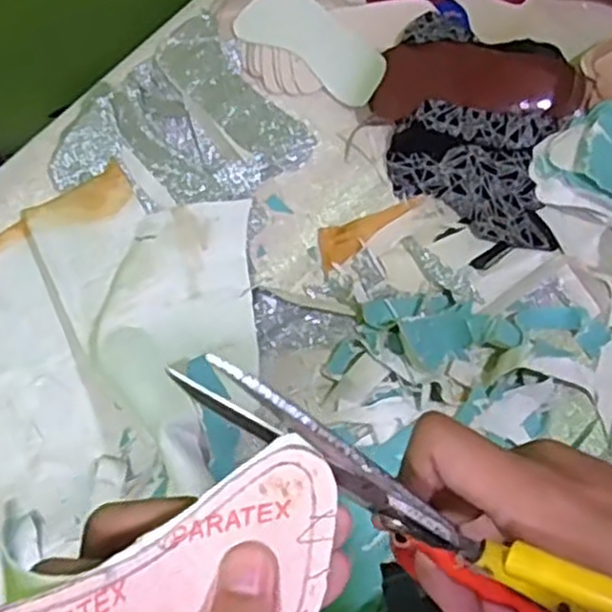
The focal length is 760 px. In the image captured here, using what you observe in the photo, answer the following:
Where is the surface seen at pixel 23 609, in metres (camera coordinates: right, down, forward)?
(-0.072, 0.077, 0.195)

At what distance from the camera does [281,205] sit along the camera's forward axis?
0.73 metres

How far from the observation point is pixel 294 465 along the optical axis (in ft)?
0.77

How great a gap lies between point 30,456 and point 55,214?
0.22m

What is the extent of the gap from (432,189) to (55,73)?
97.3cm

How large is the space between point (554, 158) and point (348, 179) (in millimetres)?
197

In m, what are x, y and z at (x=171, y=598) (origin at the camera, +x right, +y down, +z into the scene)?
(-0.040, 0.087, 0.228)

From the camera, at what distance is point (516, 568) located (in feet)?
0.74

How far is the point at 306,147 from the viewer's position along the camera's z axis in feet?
2.43

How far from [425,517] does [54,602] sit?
0.362ft

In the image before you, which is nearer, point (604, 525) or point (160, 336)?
point (604, 525)

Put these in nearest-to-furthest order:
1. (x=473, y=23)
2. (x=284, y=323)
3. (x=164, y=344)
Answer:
(x=164, y=344) < (x=284, y=323) < (x=473, y=23)

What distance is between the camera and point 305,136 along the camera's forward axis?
74.4 cm

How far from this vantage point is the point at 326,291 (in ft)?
2.31

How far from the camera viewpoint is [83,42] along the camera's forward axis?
1413 millimetres

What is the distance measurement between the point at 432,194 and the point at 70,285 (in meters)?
0.35

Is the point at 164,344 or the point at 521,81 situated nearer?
the point at 164,344

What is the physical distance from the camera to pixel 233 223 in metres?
0.69

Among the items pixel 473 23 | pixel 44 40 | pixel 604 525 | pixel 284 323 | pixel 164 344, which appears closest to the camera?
pixel 604 525

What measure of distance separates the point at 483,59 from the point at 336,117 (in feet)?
0.49

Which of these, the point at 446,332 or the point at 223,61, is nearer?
the point at 446,332

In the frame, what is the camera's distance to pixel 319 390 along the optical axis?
68.3 cm

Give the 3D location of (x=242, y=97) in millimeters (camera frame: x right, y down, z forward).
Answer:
(-62, -206, 746)
